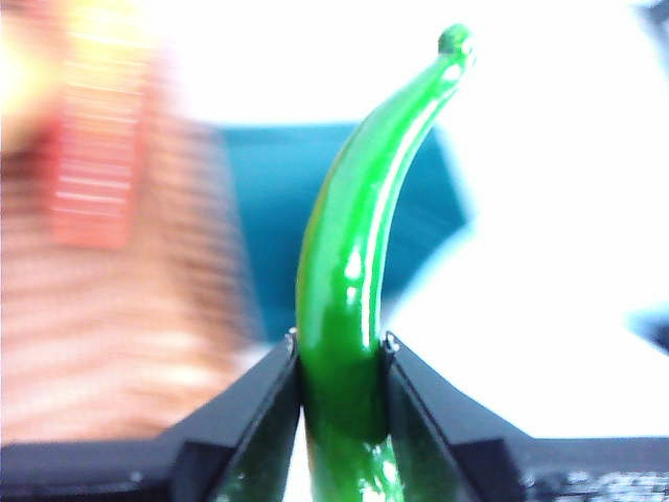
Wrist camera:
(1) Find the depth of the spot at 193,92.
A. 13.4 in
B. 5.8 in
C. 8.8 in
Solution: A
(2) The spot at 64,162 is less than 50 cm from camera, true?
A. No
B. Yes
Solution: B
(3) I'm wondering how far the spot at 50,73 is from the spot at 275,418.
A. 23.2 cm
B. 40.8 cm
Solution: A
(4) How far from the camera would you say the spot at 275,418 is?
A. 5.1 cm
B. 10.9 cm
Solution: B
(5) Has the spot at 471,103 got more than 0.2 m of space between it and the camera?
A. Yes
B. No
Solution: A
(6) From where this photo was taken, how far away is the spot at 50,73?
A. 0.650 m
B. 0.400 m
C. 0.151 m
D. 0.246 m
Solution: D
